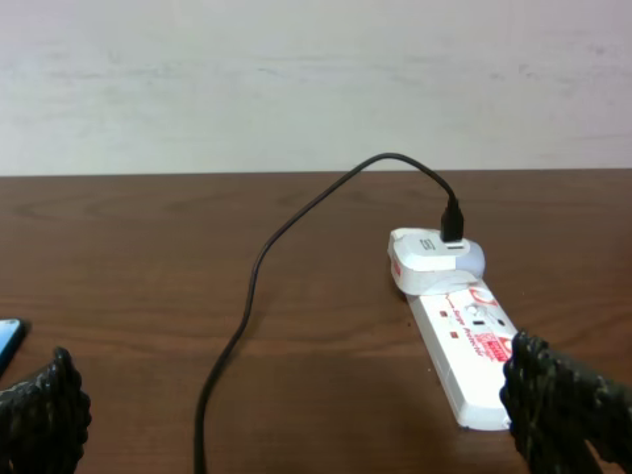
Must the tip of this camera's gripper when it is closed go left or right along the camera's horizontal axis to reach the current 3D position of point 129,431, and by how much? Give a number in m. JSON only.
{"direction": "left", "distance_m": 0.111}

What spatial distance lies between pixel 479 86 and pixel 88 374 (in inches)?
22.04

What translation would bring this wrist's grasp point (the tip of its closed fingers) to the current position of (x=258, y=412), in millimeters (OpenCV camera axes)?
(-30, 81, 184)

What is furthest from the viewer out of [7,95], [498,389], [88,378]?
[7,95]

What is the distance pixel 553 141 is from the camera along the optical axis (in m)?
0.627

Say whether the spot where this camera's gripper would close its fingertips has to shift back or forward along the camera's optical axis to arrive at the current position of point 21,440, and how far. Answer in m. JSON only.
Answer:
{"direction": "back", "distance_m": 0.019}

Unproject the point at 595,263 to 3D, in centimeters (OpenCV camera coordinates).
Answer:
(27.5, 2.7, 44.1)

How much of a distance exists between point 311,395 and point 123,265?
23.9cm

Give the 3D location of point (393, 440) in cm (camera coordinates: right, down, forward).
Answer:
(4.7, 12.5, 26.7)

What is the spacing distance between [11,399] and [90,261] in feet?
1.262

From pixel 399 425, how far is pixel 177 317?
0.632 ft

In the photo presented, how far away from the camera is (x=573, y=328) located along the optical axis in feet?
1.185

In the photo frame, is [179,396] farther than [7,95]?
No

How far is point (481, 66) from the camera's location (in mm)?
564

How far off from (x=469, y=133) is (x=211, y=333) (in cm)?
46.2

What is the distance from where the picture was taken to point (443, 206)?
53.9 cm

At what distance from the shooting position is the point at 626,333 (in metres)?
0.358

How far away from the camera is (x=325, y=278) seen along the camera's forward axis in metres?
0.406

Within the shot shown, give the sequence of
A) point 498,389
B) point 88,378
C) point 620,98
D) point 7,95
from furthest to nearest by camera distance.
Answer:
point 620,98
point 7,95
point 88,378
point 498,389

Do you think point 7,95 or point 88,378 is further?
point 7,95

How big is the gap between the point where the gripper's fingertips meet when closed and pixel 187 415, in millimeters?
212

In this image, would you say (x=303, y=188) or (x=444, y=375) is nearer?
(x=444, y=375)

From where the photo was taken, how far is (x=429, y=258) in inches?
13.28

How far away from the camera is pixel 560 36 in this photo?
1.811 ft

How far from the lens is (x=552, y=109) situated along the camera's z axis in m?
0.602

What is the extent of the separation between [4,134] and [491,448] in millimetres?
679

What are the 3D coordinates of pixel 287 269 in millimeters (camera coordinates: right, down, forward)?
(-28, 31, 416)
